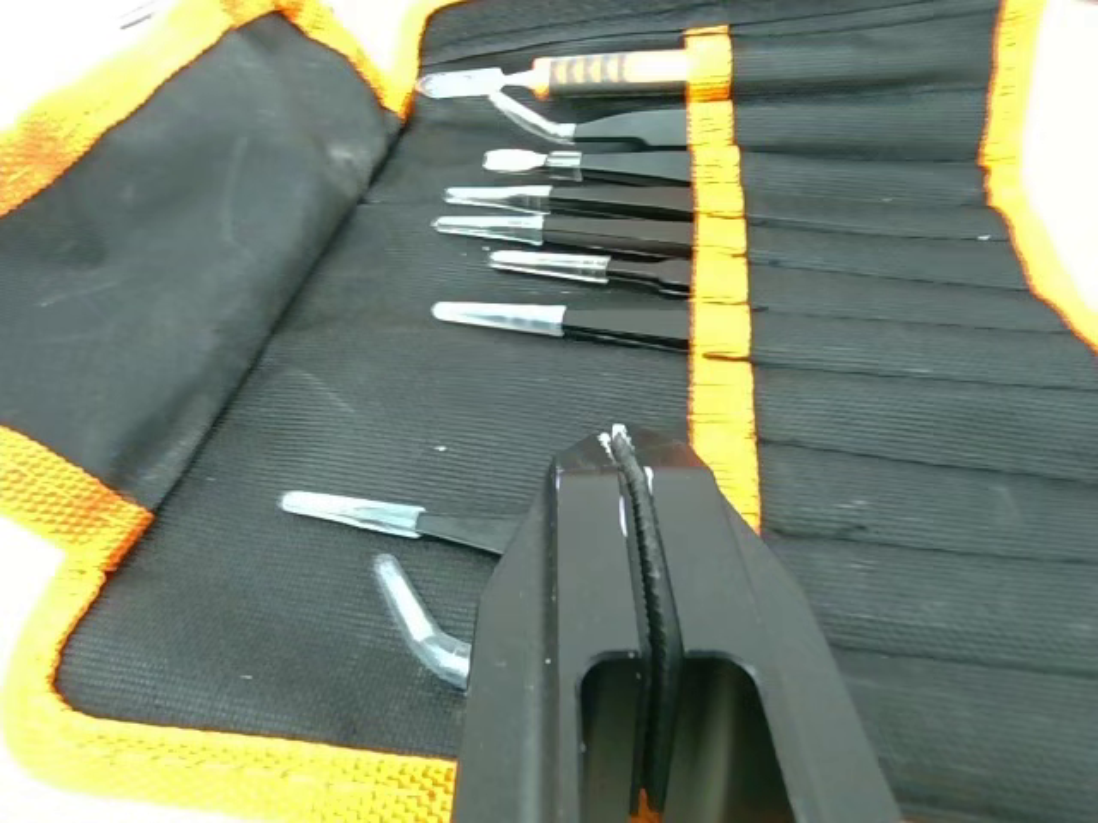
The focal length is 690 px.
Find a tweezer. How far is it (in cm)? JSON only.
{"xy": [661, 239], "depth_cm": 14.5}
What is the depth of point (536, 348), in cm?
12.9
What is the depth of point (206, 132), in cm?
13.9
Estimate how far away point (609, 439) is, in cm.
10.1
